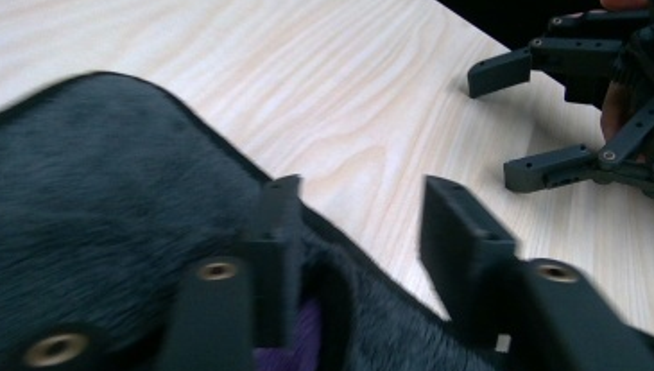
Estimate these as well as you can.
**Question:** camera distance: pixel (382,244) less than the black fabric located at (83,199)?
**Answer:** No.

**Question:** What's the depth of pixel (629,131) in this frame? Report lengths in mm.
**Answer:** 194

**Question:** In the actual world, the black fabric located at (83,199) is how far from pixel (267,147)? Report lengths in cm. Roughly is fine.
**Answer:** 8

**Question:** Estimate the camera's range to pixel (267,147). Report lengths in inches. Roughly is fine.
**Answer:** 7

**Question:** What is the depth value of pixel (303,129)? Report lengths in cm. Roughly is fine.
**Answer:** 20

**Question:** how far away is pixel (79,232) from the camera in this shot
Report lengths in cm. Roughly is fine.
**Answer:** 12

